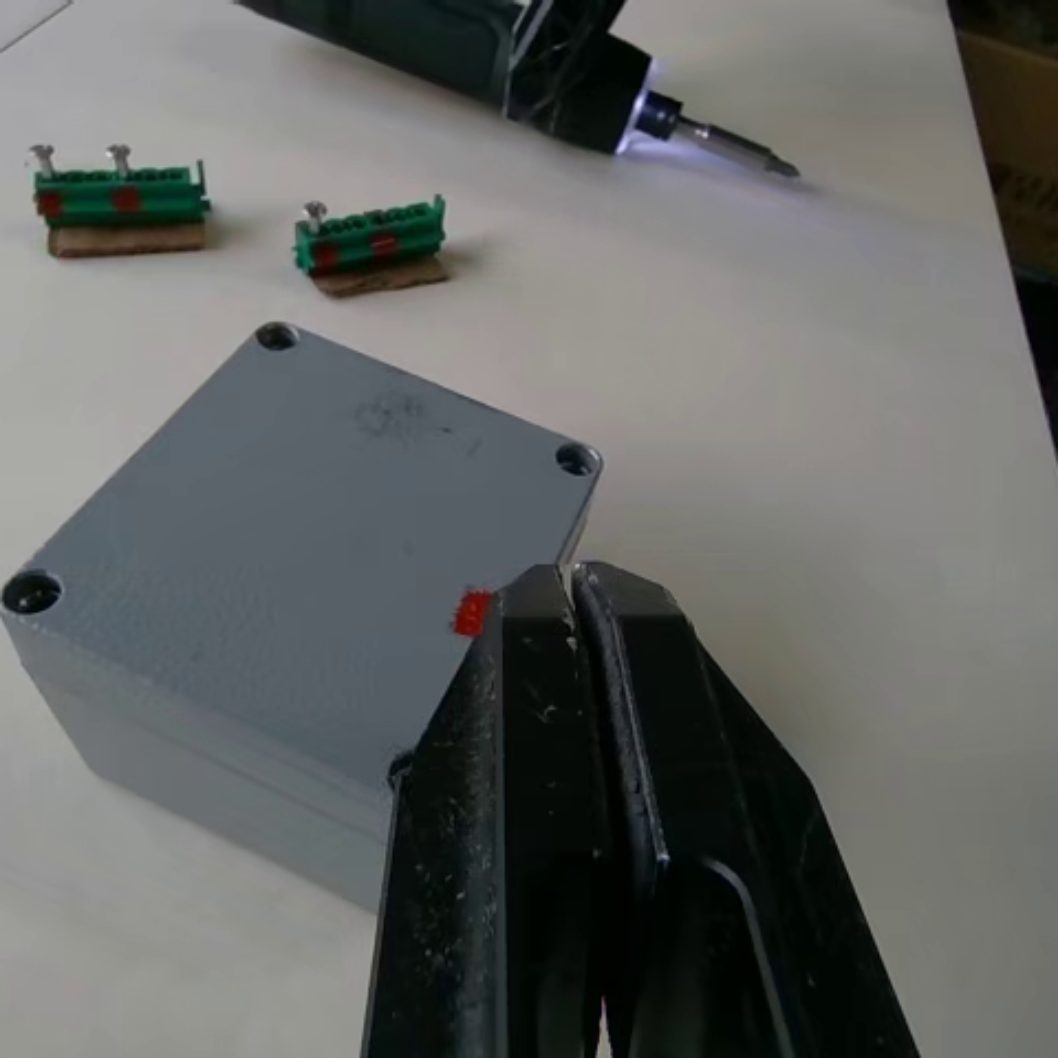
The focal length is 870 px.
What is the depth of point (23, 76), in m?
0.302
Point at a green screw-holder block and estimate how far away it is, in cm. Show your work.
Location: (402, 232)
Edges: (296, 251), (441, 225)
Span in the image = sqrt((441 - 296)^2 + (251 - 225)^2) = 147 px
Real span ≈ 4.5 cm
Depth = focal length * real span / span in the image = 870 * 4.5 / 147 = 26.6 cm
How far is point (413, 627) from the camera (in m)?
0.125
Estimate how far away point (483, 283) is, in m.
0.265
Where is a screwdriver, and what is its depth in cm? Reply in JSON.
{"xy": [543, 60], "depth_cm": 28.0}
